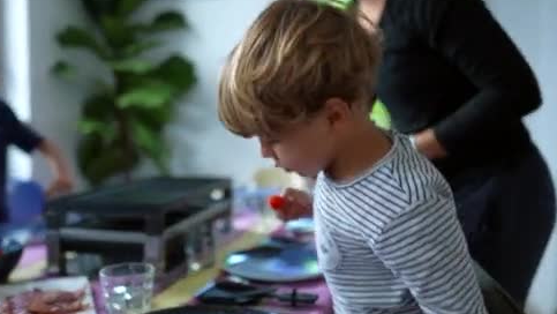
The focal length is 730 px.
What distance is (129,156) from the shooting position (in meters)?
3.71

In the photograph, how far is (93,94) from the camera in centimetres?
372

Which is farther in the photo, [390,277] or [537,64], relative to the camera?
[537,64]

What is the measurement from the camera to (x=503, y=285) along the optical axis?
1419mm

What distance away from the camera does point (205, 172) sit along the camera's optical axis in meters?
3.86

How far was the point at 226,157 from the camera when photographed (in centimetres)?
382

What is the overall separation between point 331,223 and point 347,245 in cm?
4

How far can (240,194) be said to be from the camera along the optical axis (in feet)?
7.86

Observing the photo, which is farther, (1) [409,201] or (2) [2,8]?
(2) [2,8]

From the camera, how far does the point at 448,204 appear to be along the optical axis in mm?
897

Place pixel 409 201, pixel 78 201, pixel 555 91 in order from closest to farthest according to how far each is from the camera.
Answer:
pixel 409 201 < pixel 78 201 < pixel 555 91

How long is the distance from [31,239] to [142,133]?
184 cm

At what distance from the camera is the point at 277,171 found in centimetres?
303

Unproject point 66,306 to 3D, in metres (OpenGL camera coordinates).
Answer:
(-0.36, -0.26, -1.24)

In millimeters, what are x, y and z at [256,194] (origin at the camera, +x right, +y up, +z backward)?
(-70, -119, -2308)

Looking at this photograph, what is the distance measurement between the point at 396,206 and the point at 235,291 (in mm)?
543

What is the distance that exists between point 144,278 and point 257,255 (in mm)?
365

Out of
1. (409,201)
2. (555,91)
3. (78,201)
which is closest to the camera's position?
(409,201)

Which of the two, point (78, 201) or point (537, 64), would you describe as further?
point (537, 64)

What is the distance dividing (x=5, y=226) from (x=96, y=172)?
1654 mm

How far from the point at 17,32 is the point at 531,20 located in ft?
7.90

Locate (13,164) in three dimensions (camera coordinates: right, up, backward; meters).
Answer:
(-1.26, -0.04, -3.43)

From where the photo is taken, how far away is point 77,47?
143 inches
